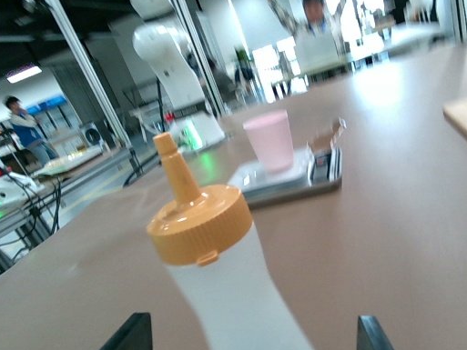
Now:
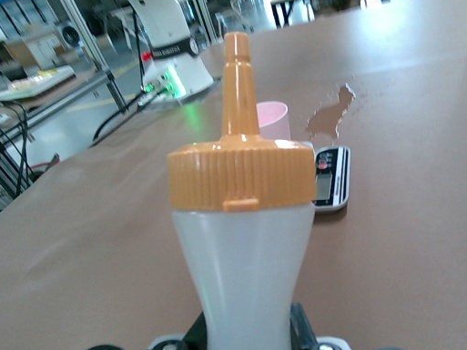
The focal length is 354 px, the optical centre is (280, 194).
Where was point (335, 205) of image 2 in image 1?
[331, 181]
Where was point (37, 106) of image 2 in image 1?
[70, 177]
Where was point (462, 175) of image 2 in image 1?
[432, 152]
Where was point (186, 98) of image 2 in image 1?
[202, 149]
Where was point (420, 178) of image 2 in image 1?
[399, 159]
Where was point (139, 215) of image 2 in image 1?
hidden
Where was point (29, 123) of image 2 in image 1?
[62, 191]
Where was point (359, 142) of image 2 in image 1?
[349, 149]
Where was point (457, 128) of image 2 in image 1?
[428, 129]
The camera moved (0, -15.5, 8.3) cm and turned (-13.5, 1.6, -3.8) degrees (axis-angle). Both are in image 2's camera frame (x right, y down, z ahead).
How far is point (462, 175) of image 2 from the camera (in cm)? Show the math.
In image 1: (432, 152)
Lens distortion: small
Corrected for the turn = (432, 152) rotated by (13.5, -1.6, 3.8) degrees = (434, 75)
Shift in y = 75 − 175 = -100 px
Pixels from centre = 75 − 194 = -119 px
Depth = (focal length × move down − pixels from centre × move ahead) ÷ shift = (354 × (-15.5) − (-119) × 8.3) ÷ (-100) = (-5487 − (-987.7)) ÷ (-100) = -4499.3 ÷ (-100) = 45.0 cm
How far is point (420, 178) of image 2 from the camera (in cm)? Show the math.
In image 1: (399, 159)
Lens distortion: small
Corrected for the turn = (399, 159) rotated by (13.5, -1.6, 3.8) degrees = (399, 80)
Shift in y = 80 − 178 = -98 px
Pixels from centre = 80 − 194 = -114 px
Depth = (focal length × move down − pixels from centre × move ahead) ÷ shift = (354 × (-15.5) − (-114) × 8.3) ÷ (-98) = (-5487 − (-946.2)) ÷ (-98) = -4540.8 ÷ (-98) = 46.3 cm
